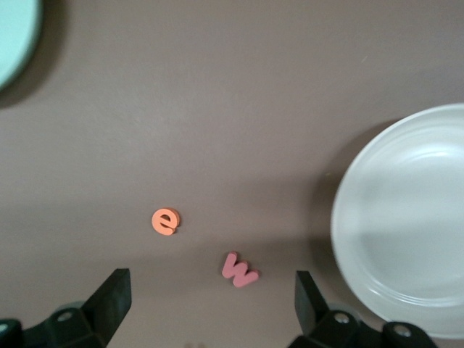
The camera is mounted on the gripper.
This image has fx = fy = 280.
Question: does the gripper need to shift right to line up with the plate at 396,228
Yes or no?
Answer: Yes

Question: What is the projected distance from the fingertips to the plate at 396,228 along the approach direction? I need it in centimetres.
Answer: 8.8 centimetres forward.

